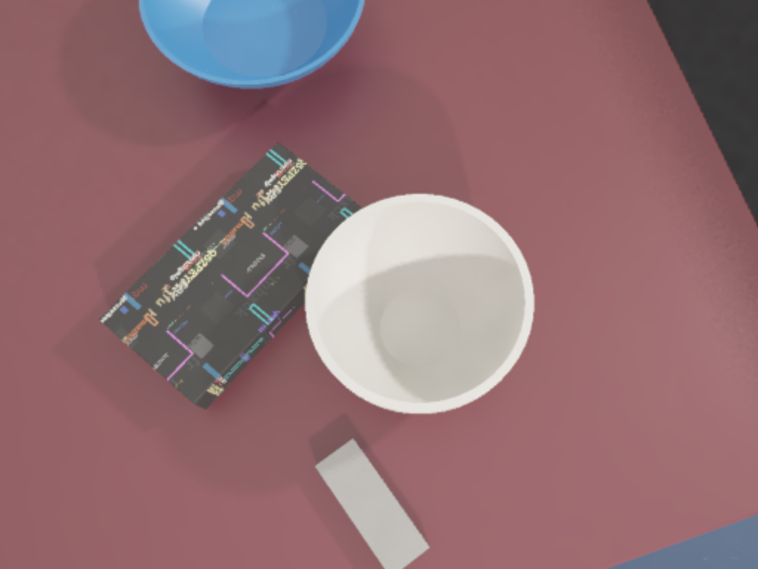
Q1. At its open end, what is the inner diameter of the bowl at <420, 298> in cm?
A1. about 11.4 centimetres

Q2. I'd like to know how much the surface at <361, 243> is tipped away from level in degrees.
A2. about 72°

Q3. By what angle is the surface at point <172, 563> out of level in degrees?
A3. about 0°

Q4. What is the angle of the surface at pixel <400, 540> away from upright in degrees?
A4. about 90°

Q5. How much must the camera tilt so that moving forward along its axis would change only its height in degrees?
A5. about 20°

